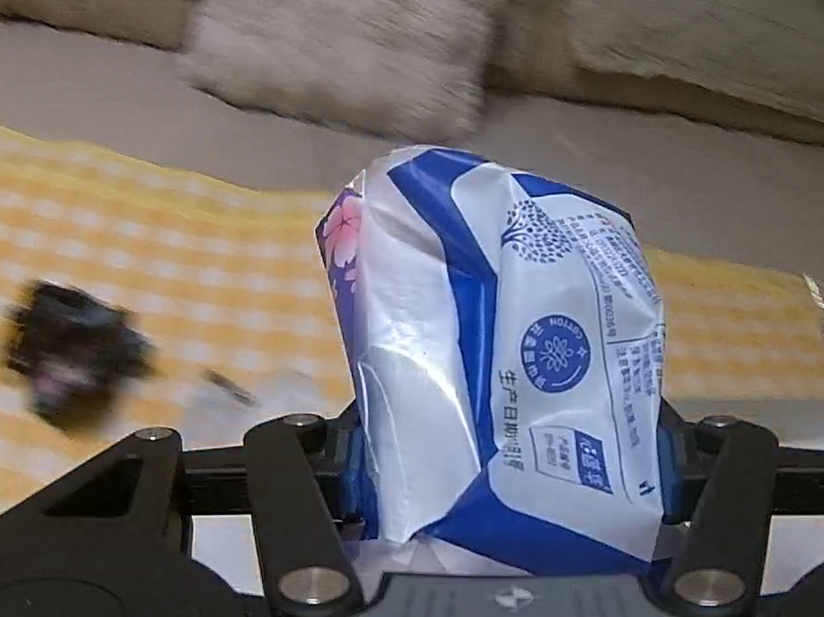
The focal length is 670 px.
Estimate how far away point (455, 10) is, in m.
0.723
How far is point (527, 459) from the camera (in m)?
0.107
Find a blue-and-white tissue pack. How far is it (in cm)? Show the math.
Location: (495, 299)
Edge pixels: (349, 360), (661, 360)
Size in pixels = 661 − 349 = 312 px
True size ≈ 5.8 cm
Distance from the camera = focal length × true size ÷ size in pixels = 670 × 5.8 ÷ 312 = 12.5 cm
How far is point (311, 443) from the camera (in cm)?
10.4
